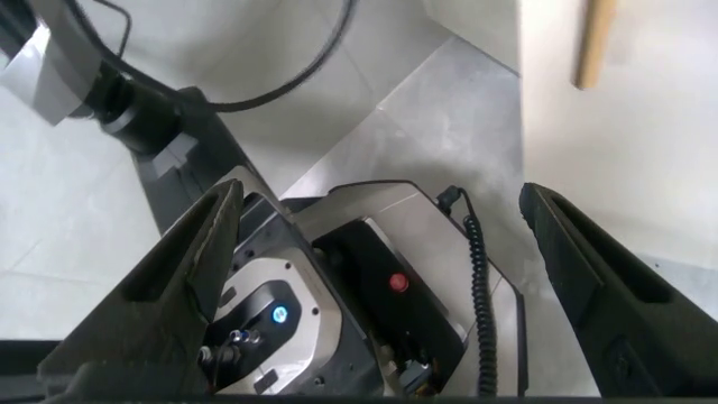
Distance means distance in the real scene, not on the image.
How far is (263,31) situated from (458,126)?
0.463 metres

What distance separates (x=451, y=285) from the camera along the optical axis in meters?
0.571

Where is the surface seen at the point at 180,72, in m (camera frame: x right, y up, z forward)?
(-0.336, 0.242, 0.683)

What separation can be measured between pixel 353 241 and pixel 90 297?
629 millimetres

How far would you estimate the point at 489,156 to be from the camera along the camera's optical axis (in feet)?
2.604

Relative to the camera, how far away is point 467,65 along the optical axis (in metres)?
0.870

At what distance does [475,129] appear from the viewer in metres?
0.824

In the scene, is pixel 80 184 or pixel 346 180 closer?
pixel 80 184

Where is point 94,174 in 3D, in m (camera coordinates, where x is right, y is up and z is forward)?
(-0.456, 0.046, 0.626)

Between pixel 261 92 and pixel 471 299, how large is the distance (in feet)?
1.902

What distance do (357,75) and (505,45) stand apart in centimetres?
32.7

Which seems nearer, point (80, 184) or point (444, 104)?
point (80, 184)

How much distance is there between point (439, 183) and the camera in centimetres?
83.4

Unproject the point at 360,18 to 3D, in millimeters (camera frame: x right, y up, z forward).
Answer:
(4, 385, 769)

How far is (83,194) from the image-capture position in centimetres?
63.7

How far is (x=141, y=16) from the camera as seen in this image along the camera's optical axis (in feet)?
1.937

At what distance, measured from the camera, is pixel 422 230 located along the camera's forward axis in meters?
0.613

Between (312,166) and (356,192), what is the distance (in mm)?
357

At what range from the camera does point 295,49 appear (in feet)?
2.431

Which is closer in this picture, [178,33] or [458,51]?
[178,33]

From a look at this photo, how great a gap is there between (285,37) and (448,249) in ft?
1.653
